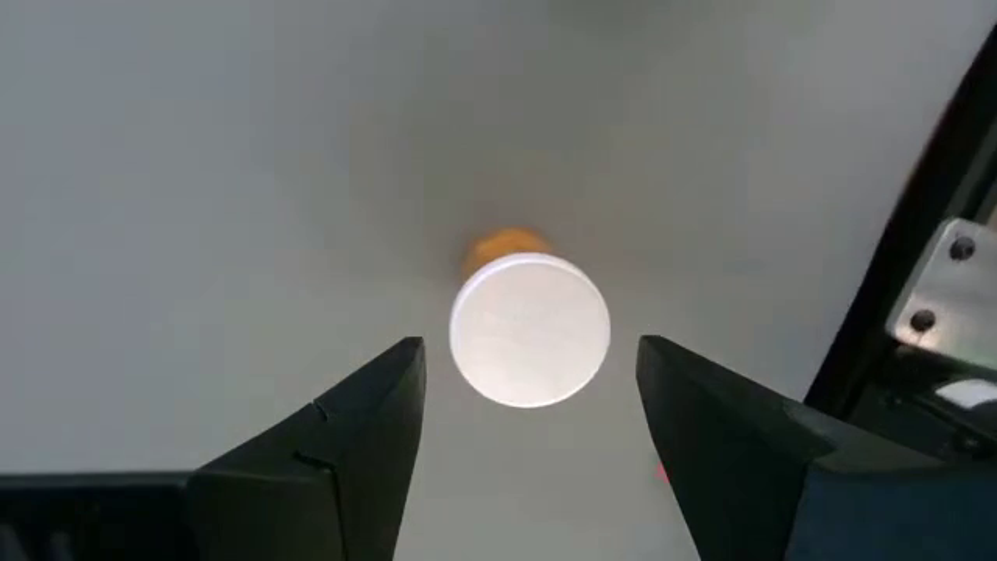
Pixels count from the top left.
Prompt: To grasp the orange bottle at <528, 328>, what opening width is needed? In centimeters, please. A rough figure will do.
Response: 5 centimeters, roughly.

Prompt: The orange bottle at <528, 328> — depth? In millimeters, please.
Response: The camera is 145 millimeters from the orange bottle at <528, 328>.

